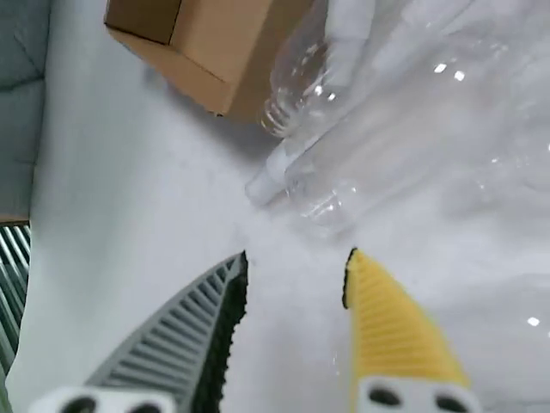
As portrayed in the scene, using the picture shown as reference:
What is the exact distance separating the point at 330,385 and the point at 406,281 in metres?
0.077

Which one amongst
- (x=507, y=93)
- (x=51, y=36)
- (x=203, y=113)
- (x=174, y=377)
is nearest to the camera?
(x=174, y=377)

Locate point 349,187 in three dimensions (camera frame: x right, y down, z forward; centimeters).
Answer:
(4.0, -1.1, 21.2)

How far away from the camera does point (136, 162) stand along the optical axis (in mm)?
353

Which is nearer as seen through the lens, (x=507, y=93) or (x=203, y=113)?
(x=507, y=93)

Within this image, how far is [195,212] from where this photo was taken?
299 mm

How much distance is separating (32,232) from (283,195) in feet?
1.332

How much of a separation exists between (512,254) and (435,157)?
2.09 inches

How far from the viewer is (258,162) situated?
257 mm

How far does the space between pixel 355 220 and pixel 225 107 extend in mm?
93

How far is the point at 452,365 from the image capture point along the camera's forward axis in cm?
8.5

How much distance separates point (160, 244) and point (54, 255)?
0.686 feet

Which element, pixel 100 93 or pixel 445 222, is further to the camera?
pixel 100 93

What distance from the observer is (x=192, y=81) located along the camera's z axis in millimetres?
250

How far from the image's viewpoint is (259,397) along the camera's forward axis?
0.255 m

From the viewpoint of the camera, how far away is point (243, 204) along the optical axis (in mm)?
265

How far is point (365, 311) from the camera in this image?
4.16 inches

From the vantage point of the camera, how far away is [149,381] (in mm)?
80

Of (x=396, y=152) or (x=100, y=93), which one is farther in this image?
(x=100, y=93)

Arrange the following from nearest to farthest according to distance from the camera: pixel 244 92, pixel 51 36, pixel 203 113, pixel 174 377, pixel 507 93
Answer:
pixel 174 377, pixel 507 93, pixel 244 92, pixel 203 113, pixel 51 36

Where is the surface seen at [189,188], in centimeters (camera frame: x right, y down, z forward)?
(-6.8, -1.5, 30.4)

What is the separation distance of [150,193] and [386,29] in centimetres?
23.0

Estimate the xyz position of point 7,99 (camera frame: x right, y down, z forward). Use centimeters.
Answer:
(-25.3, -10.3, 36.6)
